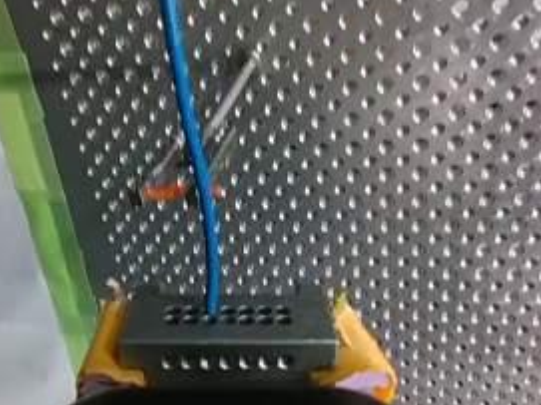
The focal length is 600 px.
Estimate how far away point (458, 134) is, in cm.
36.3
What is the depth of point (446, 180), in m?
0.38
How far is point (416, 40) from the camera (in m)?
0.34
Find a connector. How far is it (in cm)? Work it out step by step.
Pixel: (228, 328)
Edge pixels: (120, 337), (333, 332)
Size in pixels = √((333 − 120)² + (337 − 332)²) = 213 px
Real size ≈ 4.4 cm
Depth = focal length × real size / size in pixels = 600 × 4.4 / 213 = 12.4 cm
